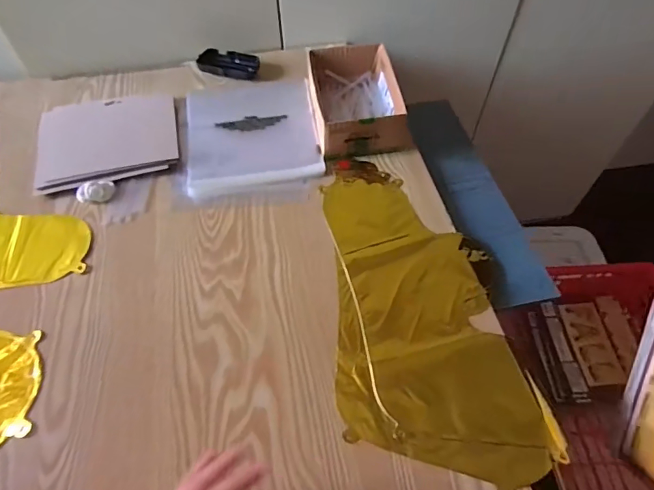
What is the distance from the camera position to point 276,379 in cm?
47.8

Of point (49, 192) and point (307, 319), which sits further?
point (49, 192)

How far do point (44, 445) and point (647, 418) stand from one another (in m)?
0.660

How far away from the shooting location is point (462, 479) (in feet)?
1.372

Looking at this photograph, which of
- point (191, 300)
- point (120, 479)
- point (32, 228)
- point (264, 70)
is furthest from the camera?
point (264, 70)

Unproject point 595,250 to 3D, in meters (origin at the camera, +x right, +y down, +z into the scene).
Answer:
(0.625, 0.015, 1.026)

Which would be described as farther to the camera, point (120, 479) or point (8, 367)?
point (8, 367)

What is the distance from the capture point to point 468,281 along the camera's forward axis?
1.794 feet

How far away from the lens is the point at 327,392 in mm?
469

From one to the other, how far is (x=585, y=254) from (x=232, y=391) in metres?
0.913

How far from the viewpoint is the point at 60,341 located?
1.661 ft

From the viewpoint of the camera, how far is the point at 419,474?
42.1cm

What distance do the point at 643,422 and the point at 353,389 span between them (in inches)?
13.30

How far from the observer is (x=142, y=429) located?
453 millimetres

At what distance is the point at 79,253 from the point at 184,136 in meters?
0.245

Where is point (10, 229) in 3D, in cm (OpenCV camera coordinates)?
(-45.5, -2.2, 61.4)

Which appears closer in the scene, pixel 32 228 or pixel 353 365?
pixel 353 365

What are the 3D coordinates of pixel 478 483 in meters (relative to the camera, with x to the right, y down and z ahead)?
(0.146, 0.230, 0.417)

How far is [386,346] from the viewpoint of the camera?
1.627 ft

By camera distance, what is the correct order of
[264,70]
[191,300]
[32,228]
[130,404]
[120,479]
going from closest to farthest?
[120,479]
[130,404]
[191,300]
[32,228]
[264,70]

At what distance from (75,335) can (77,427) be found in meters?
0.110

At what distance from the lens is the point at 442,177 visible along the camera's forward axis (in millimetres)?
657

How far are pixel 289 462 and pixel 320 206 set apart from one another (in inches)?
13.02
